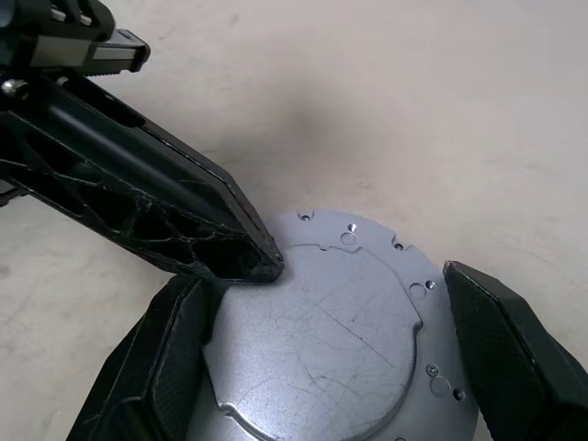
Depth estimate for the housing at (358, 322), please. (in cm) A rough figure will do. around 9 centimetres
camera to pixel (57, 264) longer than camera to pixel (214, 407)? yes
What is the distance between the camera and pixel (167, 180)? (in cm) A rough figure will do. around 8 centimetres
Judging from the image, how far is the housing at (358, 322) from pixel (445, 414)? (in cm) A rough figure will do. around 3 centimetres
Find the real distance, not the image one, between pixel (556, 390) and pixel (23, 136). (in cm) A rough figure will do. around 11 centimetres
What distance is pixel (53, 378) from the camera at? (in cm) A rough figure will do. around 10 centimetres
